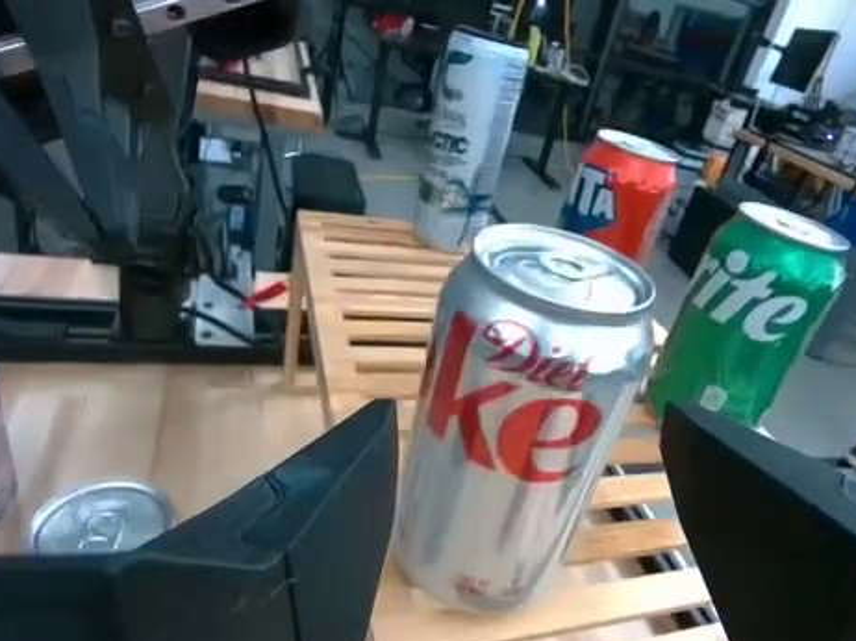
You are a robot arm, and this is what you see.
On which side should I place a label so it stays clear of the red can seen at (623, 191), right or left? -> Left
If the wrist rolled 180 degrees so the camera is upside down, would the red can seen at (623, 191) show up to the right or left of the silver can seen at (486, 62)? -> Left
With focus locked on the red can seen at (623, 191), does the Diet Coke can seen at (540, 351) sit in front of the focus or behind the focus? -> In front of the focus
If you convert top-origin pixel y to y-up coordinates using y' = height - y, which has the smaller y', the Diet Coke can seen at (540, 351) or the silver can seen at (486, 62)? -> The Diet Coke can
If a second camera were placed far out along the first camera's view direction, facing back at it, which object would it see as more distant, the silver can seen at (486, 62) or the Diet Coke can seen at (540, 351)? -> The Diet Coke can
